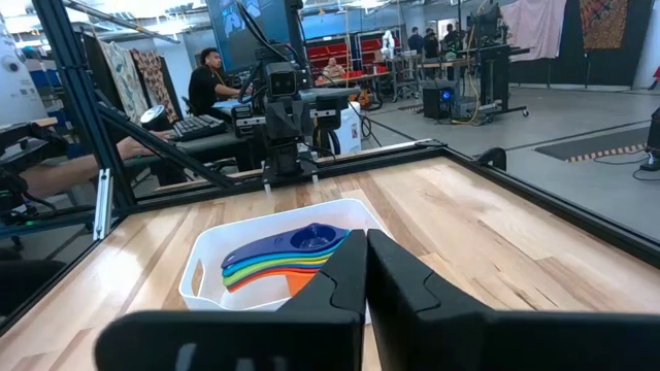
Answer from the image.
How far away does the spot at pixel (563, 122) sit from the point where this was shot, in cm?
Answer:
402.3
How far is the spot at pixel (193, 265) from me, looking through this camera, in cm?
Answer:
35.3
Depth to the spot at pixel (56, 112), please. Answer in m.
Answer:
3.440
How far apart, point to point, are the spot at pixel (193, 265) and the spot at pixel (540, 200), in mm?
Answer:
487
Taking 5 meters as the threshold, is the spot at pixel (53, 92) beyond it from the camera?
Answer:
no
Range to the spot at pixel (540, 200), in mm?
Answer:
499
